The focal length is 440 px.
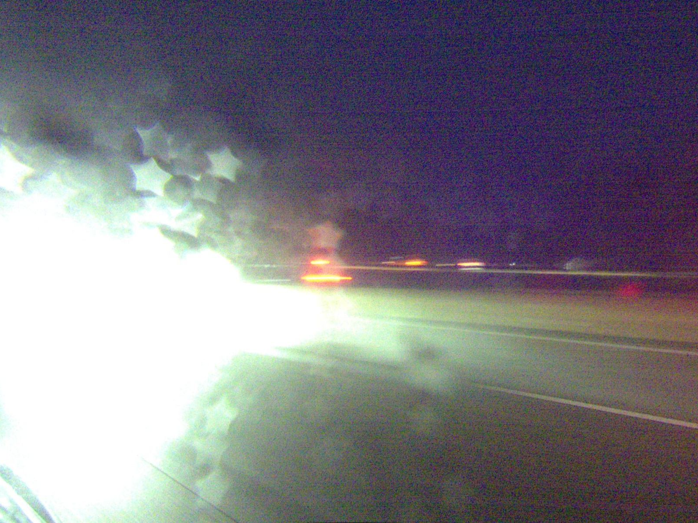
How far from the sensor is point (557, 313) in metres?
9.64

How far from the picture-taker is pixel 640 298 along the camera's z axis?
8625 millimetres

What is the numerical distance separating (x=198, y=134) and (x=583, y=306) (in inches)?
380

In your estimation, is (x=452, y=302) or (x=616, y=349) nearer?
(x=616, y=349)

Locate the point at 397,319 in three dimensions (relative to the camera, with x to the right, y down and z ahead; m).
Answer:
(1.33, 1.56, 11.99)

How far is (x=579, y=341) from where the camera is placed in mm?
8376

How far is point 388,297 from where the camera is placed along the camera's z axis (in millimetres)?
12881

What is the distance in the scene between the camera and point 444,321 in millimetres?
11253

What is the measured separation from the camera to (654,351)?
7.47m

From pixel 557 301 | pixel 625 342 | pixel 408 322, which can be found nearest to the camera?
pixel 625 342

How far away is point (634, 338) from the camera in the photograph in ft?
27.5

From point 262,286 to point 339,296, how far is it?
424 centimetres

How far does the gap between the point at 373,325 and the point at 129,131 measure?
39.9 ft

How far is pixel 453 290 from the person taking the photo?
14.1m

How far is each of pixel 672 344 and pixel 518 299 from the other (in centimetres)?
312

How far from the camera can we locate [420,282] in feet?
49.0

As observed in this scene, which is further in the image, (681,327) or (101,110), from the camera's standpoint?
(681,327)

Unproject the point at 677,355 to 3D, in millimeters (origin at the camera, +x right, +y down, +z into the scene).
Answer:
(5433, 1519, 7115)

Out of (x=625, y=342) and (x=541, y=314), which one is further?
(x=541, y=314)

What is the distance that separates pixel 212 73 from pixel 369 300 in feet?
40.7

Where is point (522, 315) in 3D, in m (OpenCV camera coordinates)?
(4.06, 1.22, 10.10)

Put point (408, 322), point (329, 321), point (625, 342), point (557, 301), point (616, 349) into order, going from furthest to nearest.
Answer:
point (329, 321), point (408, 322), point (557, 301), point (616, 349), point (625, 342)

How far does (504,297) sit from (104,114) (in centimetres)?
1029
